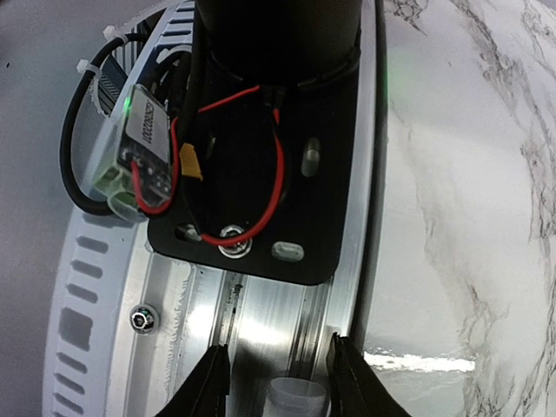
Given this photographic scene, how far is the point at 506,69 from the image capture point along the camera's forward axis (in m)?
0.123

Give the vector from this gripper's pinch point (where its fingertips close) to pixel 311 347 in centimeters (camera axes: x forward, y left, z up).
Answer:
(0.3, -1.3, 0.2)

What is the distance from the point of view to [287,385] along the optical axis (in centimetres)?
8.9

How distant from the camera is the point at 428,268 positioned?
0.328 feet

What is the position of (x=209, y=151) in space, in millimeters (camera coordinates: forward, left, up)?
(110, 23, 21)

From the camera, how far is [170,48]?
0.144 metres

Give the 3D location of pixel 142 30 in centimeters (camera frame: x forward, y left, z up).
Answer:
(15.2, 7.9, 10.8)

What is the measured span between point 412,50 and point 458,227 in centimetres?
9.2

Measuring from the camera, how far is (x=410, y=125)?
11.7 centimetres

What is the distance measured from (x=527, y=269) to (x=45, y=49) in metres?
0.317

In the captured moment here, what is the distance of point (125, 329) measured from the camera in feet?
0.336

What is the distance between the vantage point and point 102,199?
0.384 feet

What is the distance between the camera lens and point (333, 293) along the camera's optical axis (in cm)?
10.2

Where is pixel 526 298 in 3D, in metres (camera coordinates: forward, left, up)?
(0.092, -0.109, -0.039)

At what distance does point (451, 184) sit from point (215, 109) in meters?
0.101

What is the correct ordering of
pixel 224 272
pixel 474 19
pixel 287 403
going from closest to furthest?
pixel 287 403 → pixel 224 272 → pixel 474 19

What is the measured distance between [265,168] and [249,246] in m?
0.029

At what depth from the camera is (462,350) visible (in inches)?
3.54

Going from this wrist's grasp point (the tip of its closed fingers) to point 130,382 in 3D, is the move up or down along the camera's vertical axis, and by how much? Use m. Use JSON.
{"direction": "down", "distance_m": 0.018}

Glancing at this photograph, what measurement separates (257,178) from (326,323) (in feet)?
0.187

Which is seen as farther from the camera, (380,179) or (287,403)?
(380,179)

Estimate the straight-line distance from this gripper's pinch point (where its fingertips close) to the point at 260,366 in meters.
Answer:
0.007

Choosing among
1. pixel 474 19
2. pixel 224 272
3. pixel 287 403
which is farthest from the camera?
pixel 474 19

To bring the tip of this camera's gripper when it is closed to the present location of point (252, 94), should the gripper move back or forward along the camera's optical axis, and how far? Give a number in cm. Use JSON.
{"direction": "forward", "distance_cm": 1.9}

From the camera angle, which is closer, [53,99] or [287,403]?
[287,403]

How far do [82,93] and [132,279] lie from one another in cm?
10.1

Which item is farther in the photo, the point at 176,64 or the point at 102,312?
the point at 176,64
